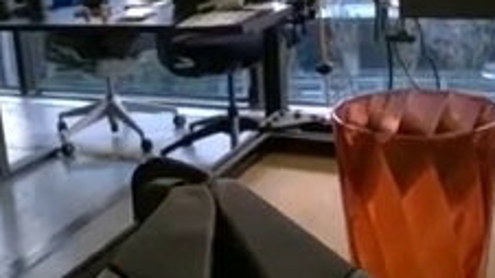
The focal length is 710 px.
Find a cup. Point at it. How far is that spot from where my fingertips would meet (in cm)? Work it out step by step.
Where the fingertips would meet: pixel (212, 215), depth ≈ 11.0 cm
Cup: pixel (419, 217), depth ≈ 38.3 cm
Forward = object depth − fingertip depth = 38.3 − 11.0 = 27.3 cm
Right of the fingertips ≈ 13.8 cm
Down from the fingertips ≈ 4.9 cm
Straight-line distance = √(forward² + right² + down²) = √(27.3² + 13.8² + 4.9²) = 31.0 cm
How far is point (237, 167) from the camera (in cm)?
77.0
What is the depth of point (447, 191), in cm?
37.6
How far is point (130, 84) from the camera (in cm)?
426.7
